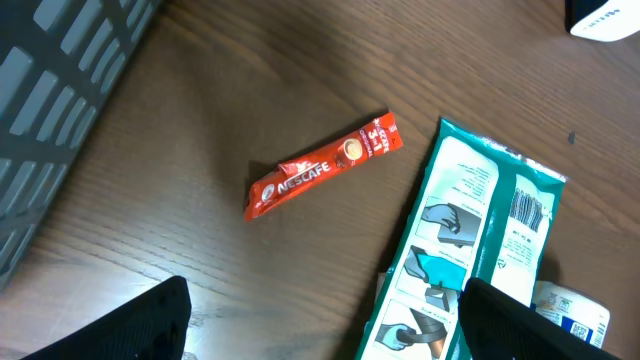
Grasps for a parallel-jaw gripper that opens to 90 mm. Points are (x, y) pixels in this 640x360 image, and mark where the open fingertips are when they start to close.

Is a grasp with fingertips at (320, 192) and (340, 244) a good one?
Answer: No

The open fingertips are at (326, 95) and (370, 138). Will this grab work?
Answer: No

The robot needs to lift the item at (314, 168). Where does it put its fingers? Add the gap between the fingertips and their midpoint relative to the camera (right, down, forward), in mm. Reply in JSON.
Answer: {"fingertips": [[310, 137], [333, 188]], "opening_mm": 48, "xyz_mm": [0, -15, 279]}

